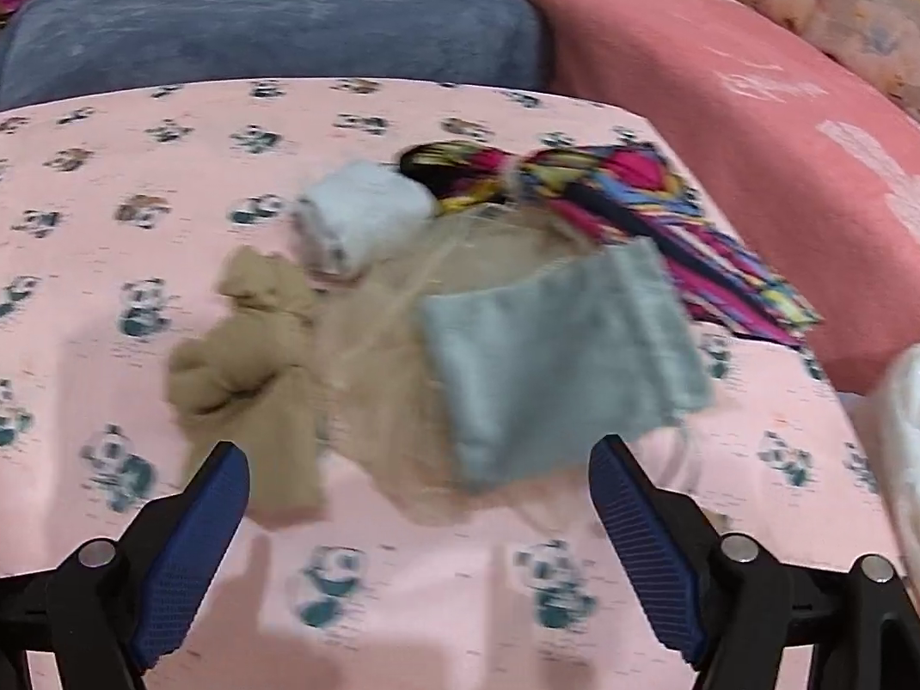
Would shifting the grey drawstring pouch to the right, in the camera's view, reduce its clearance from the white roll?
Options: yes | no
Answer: no
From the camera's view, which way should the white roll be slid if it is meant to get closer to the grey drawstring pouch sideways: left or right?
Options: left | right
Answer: right
